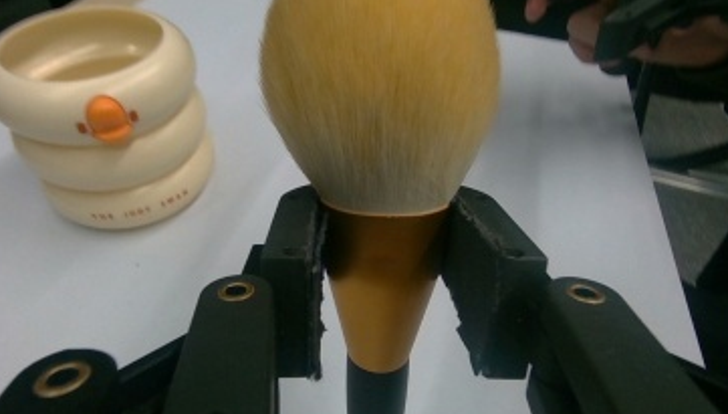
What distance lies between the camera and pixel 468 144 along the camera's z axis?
8.3 centimetres

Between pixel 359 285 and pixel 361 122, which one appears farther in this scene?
pixel 359 285

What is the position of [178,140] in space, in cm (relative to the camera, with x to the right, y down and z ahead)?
(-10.3, -3.7, 23.7)

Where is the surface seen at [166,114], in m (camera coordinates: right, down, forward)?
(-0.103, -0.048, 0.221)

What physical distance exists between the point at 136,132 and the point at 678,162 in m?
1.630

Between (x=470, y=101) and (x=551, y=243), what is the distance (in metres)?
0.236

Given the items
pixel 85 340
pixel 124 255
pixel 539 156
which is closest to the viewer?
pixel 85 340

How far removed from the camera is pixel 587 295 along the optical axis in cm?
7.0

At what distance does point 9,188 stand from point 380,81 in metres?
0.309

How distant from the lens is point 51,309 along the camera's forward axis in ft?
0.735

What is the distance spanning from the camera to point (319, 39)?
0.236 feet

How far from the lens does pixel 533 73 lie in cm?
42.1

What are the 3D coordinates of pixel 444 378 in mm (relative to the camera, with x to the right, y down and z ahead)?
(40, 86, 224)

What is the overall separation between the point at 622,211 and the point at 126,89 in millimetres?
318

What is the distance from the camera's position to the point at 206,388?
5.0 cm

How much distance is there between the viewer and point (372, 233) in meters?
0.090

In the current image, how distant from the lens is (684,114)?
1640 mm

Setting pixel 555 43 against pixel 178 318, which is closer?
pixel 178 318

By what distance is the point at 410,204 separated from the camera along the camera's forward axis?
0.283 ft

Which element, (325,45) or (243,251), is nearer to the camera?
(325,45)

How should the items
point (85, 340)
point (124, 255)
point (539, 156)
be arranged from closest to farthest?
point (85, 340) → point (124, 255) → point (539, 156)

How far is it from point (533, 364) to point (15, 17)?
249.8 centimetres

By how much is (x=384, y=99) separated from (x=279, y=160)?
0.815ft
